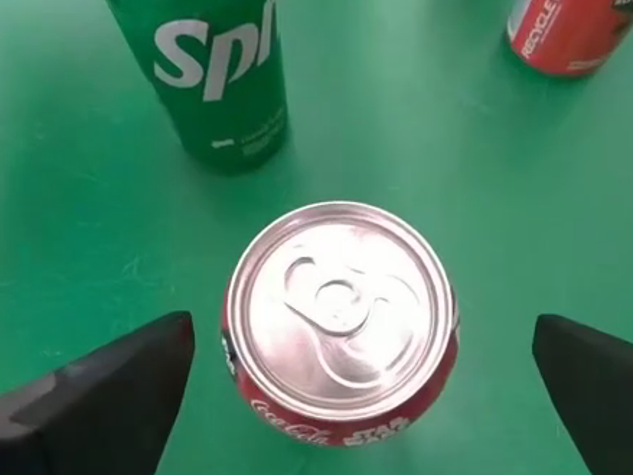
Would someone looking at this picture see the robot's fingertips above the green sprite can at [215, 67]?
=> No.
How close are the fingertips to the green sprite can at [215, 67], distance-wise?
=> Something like 5.2 in.
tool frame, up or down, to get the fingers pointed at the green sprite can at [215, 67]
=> Move up.
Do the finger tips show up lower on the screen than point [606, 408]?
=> No.
